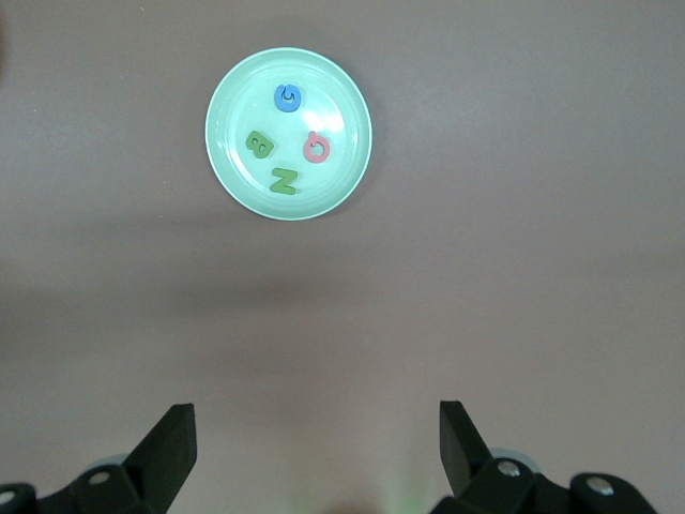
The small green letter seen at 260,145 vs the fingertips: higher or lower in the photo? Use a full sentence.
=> In the photo, the small green letter seen at 260,145 appears higher than the fingertips.
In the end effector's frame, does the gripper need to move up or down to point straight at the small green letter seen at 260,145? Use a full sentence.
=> To aim directly at the small green letter seen at 260,145, the end effector must shift, in its own frame, up.
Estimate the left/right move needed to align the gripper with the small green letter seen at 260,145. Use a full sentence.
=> The horizontal offset in the image from the tool tip to the small green letter seen at 260,145 is 9.0 cm left.
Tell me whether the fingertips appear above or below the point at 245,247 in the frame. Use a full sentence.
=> In the frame, the fingertips are below the point at 245,247.
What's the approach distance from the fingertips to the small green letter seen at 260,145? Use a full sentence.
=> Counting only the direction the gripper points, the small green letter seen at 260,145 is ahead of the jaw tips by 36.8 cm.
